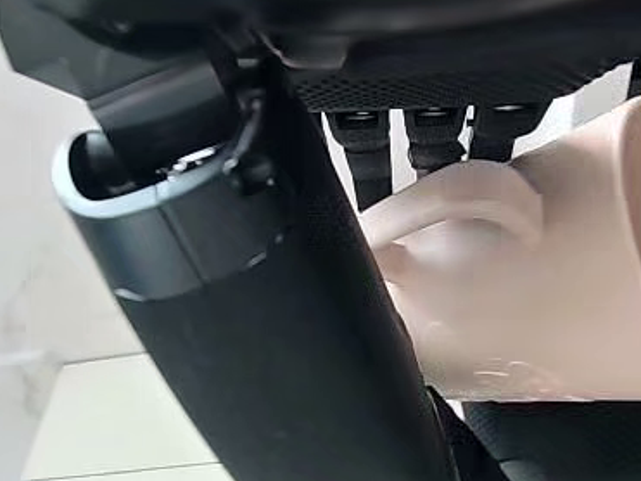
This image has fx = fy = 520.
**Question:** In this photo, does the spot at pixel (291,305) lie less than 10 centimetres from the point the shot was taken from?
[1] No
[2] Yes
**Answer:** 2

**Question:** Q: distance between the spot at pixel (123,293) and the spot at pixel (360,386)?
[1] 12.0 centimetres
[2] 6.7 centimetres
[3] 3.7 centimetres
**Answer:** 3

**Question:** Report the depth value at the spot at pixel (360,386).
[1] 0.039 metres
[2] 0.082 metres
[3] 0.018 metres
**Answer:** 2

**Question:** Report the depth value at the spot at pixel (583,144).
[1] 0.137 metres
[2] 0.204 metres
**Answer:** 1

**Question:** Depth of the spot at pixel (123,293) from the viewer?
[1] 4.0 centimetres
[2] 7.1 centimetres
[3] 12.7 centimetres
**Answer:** 2

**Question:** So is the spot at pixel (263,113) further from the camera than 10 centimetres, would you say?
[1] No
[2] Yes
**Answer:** 1

